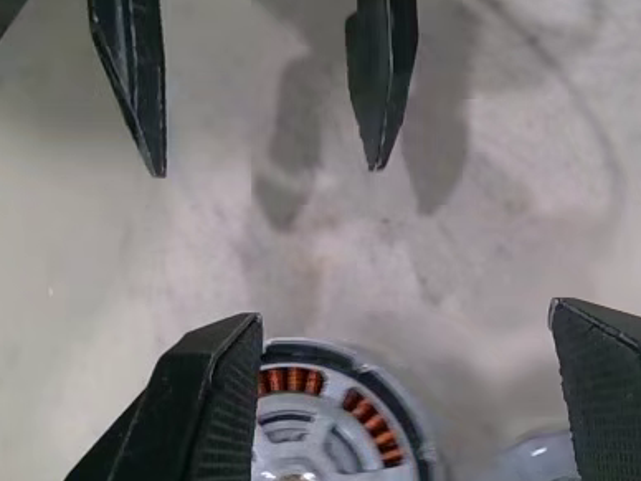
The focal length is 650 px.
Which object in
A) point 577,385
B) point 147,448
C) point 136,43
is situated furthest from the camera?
point 136,43

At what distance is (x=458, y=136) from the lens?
0.269 m

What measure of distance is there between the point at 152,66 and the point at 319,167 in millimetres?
96

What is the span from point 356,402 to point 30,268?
0.121m

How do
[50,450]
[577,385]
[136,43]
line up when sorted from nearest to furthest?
[577,385]
[136,43]
[50,450]

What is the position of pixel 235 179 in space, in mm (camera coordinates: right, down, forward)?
(-32, -23, 248)

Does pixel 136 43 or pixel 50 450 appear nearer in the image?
pixel 136 43

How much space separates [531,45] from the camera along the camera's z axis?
287 mm

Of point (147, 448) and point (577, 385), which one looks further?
point (577, 385)

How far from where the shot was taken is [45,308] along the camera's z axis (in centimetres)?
22.2

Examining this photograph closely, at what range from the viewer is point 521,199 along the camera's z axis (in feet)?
0.870

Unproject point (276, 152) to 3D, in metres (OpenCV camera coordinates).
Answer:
(-0.017, -0.033, 0.254)

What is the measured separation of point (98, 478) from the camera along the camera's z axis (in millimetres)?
65

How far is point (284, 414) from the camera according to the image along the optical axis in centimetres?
19.8

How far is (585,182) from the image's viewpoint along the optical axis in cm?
27.2

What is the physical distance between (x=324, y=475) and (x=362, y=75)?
0.133m

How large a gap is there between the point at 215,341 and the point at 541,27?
10.18 inches

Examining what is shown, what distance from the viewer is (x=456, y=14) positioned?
288mm

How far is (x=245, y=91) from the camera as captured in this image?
0.851 ft

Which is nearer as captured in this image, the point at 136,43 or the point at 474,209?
the point at 136,43

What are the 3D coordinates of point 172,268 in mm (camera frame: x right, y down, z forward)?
(-53, 10, 234)

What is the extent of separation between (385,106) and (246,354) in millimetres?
139

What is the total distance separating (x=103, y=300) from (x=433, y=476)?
125 millimetres
